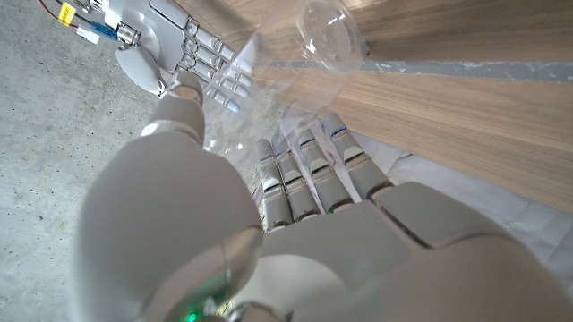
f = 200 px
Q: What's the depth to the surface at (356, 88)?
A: I'd estimate 32 centimetres.
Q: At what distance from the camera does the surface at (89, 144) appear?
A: It's 64 centimetres away.
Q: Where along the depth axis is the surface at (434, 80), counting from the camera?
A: Estimated at 20 centimetres.
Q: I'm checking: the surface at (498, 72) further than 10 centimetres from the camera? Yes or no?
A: yes
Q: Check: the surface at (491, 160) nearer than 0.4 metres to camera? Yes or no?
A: yes
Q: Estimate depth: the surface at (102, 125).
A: Around 64 centimetres.
